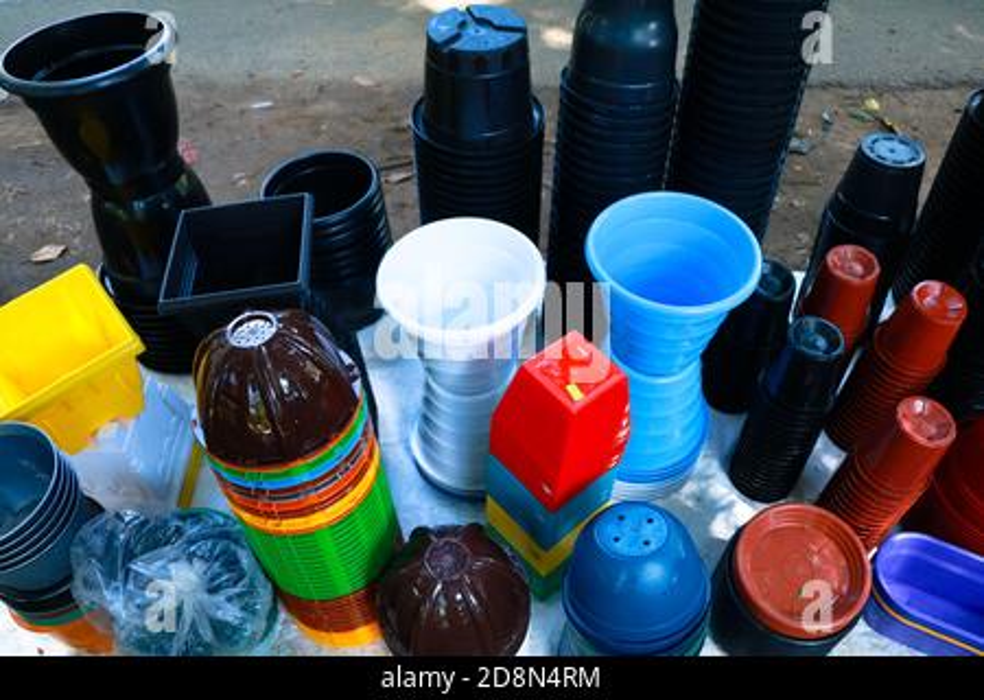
length estimate for the transparent plastic bag at [176, 585] (m) ... 0.26
the red plastic container at [563, 421] span across (m) ... 0.15
the transparent plastic bag at [176, 585] or the small blue plastic pot at [670, 276] in front ... transparent plastic bag
the transparent plastic bag at [176, 585] → the small blue plastic pot at [670, 276] length (m) ... 0.75
